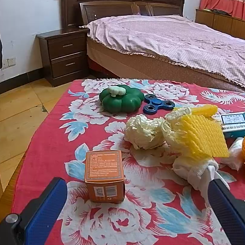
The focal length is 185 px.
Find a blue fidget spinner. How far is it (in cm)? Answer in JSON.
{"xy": [158, 105], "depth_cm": 38.7}
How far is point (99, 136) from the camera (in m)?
0.31
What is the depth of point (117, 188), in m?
0.20
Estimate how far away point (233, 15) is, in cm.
251.1
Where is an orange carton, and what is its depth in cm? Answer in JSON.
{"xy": [105, 174], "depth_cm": 19.8}
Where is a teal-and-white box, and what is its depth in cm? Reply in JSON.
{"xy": [238, 125], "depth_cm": 30.1}
